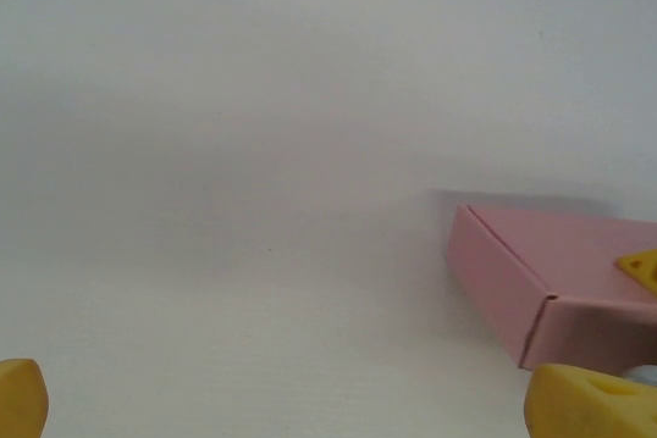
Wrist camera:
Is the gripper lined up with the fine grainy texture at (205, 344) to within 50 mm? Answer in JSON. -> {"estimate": false}
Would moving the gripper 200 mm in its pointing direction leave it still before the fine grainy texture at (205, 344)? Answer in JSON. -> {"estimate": false}
